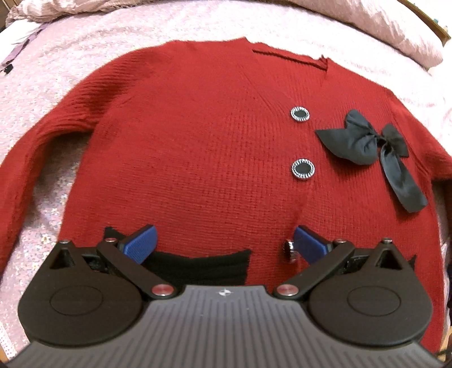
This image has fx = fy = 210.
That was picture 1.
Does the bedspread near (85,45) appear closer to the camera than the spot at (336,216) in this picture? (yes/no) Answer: no
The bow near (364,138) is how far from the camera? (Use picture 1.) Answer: Estimated at 21.5 cm.
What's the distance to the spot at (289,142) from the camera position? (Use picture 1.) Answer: It's about 20.3 cm away.
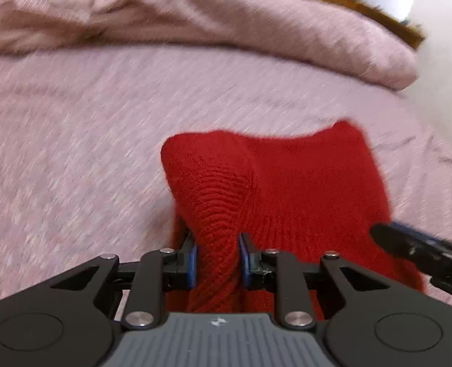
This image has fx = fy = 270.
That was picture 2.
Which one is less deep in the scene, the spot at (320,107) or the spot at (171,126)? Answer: The spot at (171,126) is closest.
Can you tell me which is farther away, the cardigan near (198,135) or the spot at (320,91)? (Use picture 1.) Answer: I think the spot at (320,91).
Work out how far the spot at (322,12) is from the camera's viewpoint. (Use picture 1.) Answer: It's about 44.4 cm away.
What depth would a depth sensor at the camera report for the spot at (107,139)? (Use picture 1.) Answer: It's 18.4 cm away.
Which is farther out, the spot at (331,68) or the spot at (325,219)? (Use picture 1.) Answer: The farther one is the spot at (331,68).
